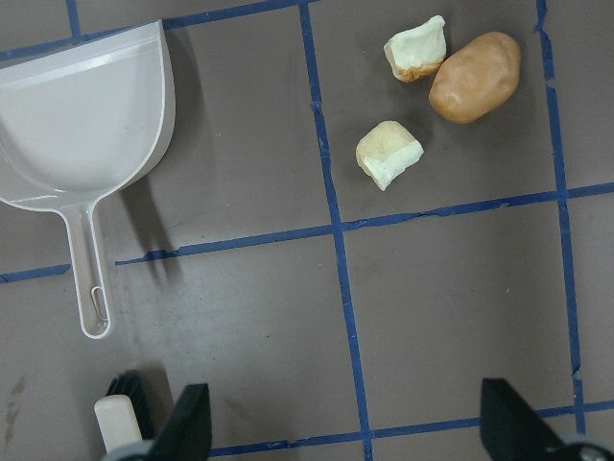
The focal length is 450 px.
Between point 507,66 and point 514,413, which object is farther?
point 507,66

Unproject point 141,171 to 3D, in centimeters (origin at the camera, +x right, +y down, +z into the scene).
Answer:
(-16.4, -5.8, 43.7)

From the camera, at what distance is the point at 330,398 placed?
0.503 meters

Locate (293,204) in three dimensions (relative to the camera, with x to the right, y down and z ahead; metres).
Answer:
(-0.017, -0.029, 0.482)

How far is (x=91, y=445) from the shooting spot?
52.4cm

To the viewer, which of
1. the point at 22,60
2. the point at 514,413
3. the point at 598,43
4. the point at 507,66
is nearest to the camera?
the point at 514,413

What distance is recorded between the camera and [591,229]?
46.8cm

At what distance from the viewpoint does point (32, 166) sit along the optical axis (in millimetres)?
490

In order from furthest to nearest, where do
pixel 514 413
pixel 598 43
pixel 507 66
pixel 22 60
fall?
pixel 22 60 > pixel 598 43 > pixel 507 66 > pixel 514 413

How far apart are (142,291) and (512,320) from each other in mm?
409

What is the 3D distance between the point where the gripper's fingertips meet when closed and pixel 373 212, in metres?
0.332

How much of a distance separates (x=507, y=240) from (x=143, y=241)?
1.297 feet

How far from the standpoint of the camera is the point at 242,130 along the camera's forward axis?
476mm

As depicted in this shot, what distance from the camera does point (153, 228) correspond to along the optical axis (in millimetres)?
492

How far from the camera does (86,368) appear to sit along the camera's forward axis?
1.687 feet

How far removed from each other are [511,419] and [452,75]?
0.361 meters

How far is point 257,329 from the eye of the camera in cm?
49.9

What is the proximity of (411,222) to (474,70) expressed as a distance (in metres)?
0.160

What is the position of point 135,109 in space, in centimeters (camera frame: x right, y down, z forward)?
(-18.5, -13.0, 47.6)

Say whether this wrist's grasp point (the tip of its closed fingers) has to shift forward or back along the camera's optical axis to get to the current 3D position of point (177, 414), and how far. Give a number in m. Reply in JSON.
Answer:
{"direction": "back", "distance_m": 0.037}

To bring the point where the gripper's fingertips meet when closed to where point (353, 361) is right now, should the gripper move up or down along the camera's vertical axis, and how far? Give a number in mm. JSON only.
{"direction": "down", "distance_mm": 88}

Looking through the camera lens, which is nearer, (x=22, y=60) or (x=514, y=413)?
(x=514, y=413)

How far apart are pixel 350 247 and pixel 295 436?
0.227 metres

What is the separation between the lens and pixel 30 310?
51.0 cm

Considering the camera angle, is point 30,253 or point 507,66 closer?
point 507,66

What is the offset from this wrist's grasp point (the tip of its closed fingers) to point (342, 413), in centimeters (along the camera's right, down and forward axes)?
(2.6, 14.9, 34.5)

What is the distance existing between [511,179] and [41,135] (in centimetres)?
50.6
